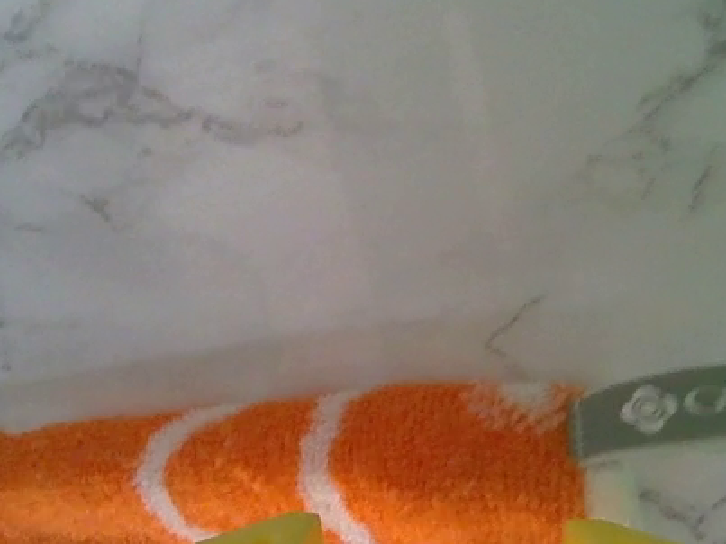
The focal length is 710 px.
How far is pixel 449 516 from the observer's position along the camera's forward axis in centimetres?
10.9

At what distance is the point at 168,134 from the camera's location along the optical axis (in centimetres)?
13.8

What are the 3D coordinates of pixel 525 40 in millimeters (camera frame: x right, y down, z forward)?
(26, -37, 112)

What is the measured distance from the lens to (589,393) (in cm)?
11.3

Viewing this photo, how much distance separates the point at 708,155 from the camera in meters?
0.105

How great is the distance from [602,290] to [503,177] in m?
0.025

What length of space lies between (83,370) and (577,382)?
101mm

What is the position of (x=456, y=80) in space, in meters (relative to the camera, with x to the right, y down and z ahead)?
(0.016, -0.032, 0.117)

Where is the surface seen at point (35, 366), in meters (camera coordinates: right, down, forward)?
(-0.069, 0.020, 0.159)

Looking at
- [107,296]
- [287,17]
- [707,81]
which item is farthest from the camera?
[107,296]

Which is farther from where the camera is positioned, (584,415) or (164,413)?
(164,413)

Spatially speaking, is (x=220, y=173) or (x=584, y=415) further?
(x=220, y=173)

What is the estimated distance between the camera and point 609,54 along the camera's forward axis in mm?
108

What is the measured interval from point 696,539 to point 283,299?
8.5cm

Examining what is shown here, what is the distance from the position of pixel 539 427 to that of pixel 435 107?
5.5cm

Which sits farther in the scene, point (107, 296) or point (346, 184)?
point (107, 296)

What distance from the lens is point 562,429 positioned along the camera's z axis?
0.352 ft

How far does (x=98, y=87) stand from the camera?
0.141 m

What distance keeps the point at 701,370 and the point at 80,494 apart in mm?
115

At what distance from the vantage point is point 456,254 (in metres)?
0.122

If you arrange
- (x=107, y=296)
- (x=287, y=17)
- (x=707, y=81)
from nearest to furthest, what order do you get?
1. (x=707, y=81)
2. (x=287, y=17)
3. (x=107, y=296)

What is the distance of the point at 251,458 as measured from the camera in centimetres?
12.4

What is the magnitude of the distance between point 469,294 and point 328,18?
5.3 centimetres
